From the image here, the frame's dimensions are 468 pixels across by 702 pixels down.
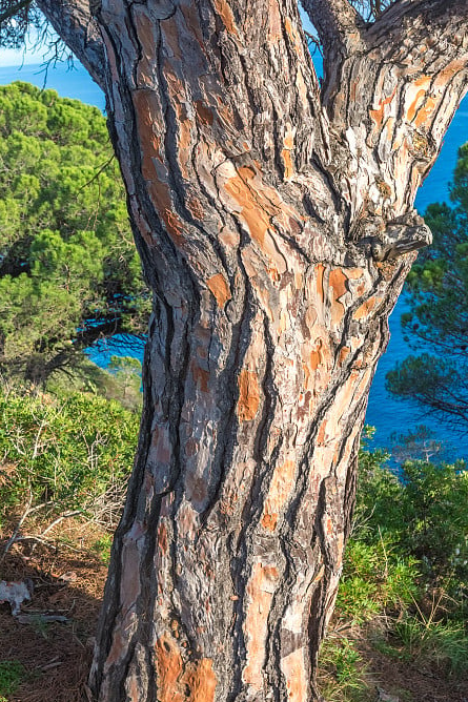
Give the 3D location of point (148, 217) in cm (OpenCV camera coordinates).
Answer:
(-23, -36, 191)

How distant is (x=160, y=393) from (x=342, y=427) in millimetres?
557

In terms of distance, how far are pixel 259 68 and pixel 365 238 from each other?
54 cm

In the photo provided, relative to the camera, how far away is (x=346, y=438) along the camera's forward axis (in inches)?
85.1

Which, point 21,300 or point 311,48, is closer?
point 311,48

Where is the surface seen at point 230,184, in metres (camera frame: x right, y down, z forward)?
(-0.01, -0.43, 1.87)

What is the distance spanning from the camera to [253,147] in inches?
74.0

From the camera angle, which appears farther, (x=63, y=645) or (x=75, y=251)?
(x=75, y=251)

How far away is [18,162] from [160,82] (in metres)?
10.0

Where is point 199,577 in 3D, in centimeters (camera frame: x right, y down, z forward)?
(-10, 66, 206)

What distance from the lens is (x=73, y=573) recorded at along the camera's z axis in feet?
10.7

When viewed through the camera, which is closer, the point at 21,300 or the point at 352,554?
the point at 352,554

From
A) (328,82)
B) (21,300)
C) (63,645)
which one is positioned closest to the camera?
(328,82)

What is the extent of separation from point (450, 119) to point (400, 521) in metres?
2.39

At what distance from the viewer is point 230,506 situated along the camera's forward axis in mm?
2024

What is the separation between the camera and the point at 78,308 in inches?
424

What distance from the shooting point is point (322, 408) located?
6.77 ft

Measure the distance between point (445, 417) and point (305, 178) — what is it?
28.9 ft

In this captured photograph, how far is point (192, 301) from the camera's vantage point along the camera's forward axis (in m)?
1.95

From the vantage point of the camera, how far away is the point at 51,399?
16.6ft

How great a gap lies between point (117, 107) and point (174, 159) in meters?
0.22

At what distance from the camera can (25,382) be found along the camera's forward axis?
34.4 ft

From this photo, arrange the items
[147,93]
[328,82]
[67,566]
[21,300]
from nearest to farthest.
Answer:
[147,93]
[328,82]
[67,566]
[21,300]
